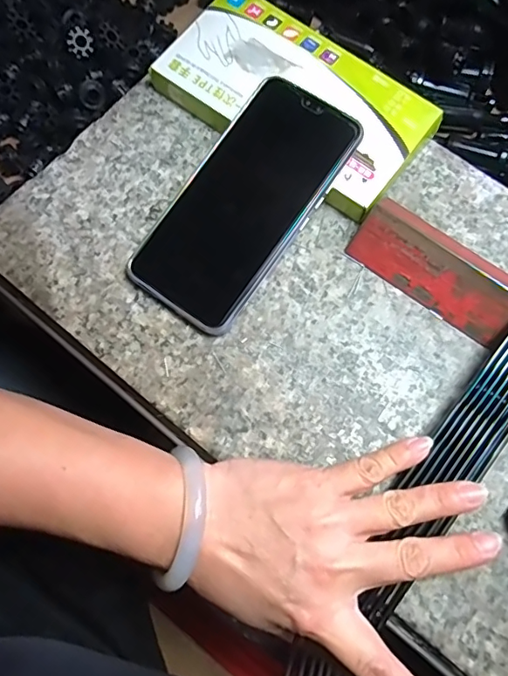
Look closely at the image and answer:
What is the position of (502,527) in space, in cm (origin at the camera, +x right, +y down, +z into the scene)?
(13.6, 10.4, 28.1)

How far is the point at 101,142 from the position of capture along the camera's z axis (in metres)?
0.353

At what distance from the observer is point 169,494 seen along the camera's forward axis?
253 mm

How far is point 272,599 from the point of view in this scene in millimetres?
244

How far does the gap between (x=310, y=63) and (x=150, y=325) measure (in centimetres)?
20.4

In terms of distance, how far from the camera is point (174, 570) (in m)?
0.252

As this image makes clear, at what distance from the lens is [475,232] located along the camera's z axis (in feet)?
1.094

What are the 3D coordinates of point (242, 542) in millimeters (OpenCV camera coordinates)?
(-6, 99, 251)

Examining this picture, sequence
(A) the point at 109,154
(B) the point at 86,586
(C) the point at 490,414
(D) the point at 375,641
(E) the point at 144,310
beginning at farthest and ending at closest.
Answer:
(B) the point at 86,586
(A) the point at 109,154
(E) the point at 144,310
(C) the point at 490,414
(D) the point at 375,641

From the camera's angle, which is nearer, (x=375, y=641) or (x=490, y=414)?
(x=375, y=641)

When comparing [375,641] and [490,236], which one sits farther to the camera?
[490,236]

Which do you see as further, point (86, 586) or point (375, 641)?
point (86, 586)

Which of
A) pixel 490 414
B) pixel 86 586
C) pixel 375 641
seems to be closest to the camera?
pixel 375 641

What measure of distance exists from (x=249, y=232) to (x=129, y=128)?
0.410 feet

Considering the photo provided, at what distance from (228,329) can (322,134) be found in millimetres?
132

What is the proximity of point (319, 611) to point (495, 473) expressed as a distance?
12.7 centimetres

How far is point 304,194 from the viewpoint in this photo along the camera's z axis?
0.306 metres

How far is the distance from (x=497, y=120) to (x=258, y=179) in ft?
0.644

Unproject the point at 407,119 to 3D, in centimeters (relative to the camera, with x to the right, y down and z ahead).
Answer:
(9.9, -14.2, 32.9)

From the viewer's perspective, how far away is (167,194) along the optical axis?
340 mm

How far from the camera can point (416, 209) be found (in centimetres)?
33.9

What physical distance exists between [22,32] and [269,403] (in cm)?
31.6

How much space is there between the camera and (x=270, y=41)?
341 mm
